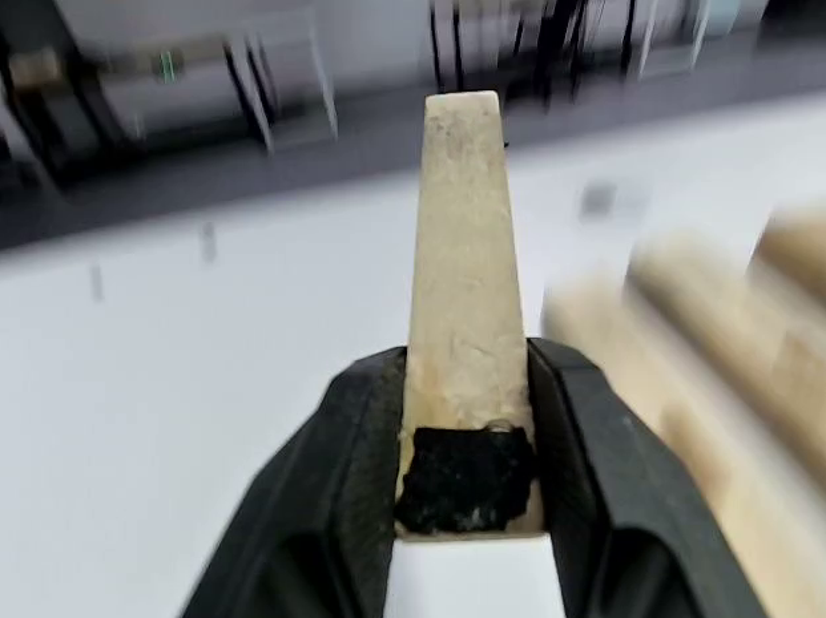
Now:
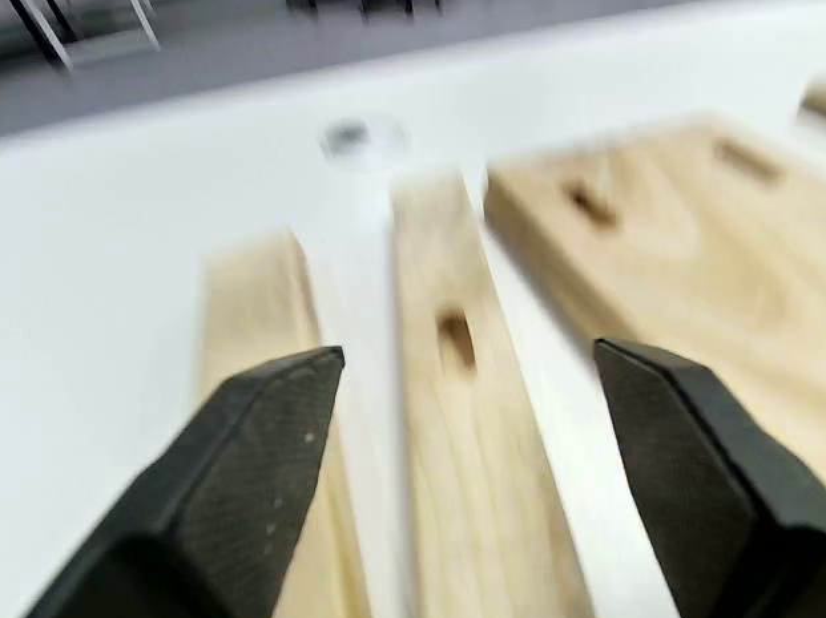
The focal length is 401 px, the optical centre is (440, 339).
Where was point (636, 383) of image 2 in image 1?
on the gripper
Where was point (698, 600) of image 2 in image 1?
on the gripper
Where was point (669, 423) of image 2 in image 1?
on the gripper
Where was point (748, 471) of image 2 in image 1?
on the gripper
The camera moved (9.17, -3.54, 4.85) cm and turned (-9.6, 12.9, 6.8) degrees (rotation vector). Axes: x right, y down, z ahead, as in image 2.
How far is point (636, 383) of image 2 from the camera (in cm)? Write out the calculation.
In image 1: it moves with the camera, so can't triangulate
Depth by eye: about 7.7 cm
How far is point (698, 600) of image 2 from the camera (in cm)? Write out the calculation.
In image 1: it moves with the camera, so can't triangulate
Depth by eye: about 6.1 cm
